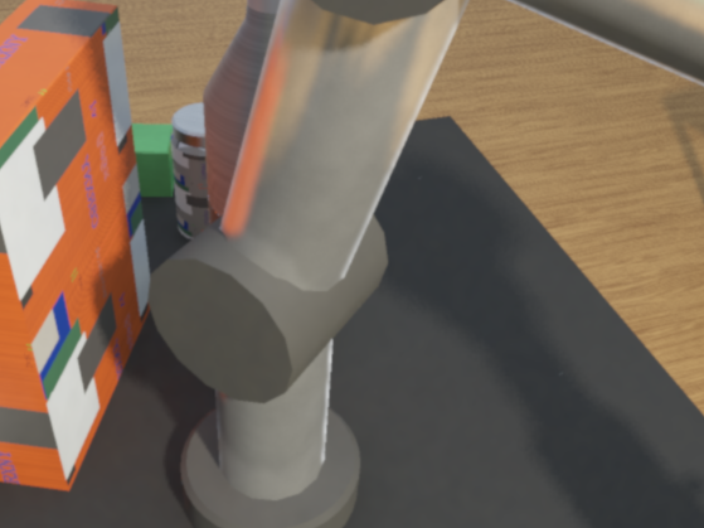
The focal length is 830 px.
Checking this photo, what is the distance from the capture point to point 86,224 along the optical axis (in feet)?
1.776

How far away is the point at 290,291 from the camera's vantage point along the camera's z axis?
0.409 metres

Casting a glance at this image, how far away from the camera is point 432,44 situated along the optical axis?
0.317m

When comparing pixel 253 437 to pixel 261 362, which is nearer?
pixel 261 362

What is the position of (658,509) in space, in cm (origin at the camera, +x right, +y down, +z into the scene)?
(21.8, 17.5, 59.2)

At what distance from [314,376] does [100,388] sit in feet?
0.689

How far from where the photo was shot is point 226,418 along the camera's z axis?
19.80 inches

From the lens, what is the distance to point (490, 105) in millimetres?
2254

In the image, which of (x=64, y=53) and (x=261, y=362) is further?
(x=64, y=53)

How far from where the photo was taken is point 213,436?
57.3cm

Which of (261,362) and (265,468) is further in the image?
(265,468)

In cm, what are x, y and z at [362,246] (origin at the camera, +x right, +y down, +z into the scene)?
(0.5, -1.0, 45.4)

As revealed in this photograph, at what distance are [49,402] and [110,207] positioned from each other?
142 millimetres

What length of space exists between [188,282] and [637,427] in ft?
1.312

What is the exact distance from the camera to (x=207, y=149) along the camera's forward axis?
54.7 centimetres

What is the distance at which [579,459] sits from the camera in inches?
24.46

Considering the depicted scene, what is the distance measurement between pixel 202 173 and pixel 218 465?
27.6 cm
